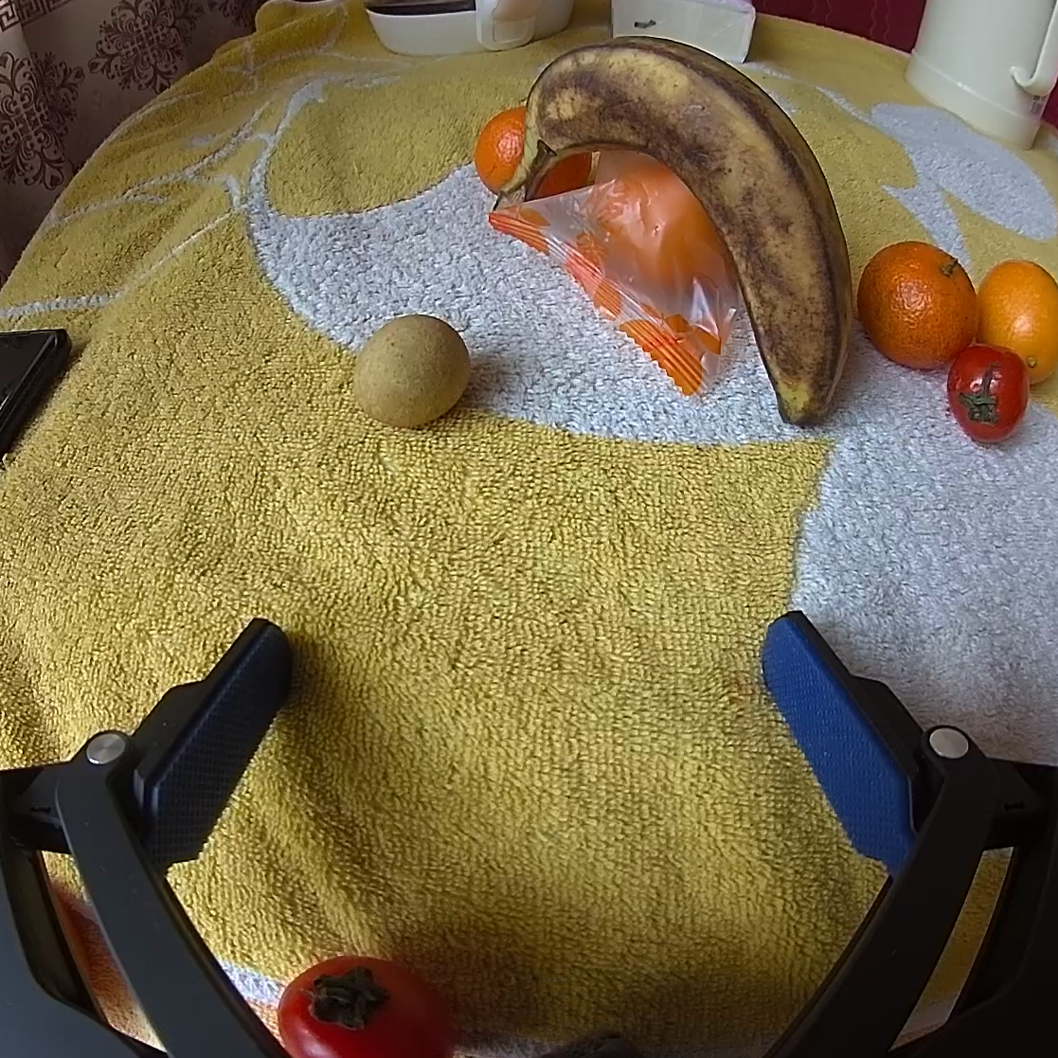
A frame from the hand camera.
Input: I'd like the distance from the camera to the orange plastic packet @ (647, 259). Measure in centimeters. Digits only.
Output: 14.1
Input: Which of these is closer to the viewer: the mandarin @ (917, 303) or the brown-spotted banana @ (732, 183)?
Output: brown-spotted banana
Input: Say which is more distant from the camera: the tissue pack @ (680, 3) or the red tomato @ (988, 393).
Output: tissue pack
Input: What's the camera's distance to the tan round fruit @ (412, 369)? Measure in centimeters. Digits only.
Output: 13.0
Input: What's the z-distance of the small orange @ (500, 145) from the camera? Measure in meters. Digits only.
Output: 0.175
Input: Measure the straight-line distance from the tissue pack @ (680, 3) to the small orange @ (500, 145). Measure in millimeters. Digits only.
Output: 238
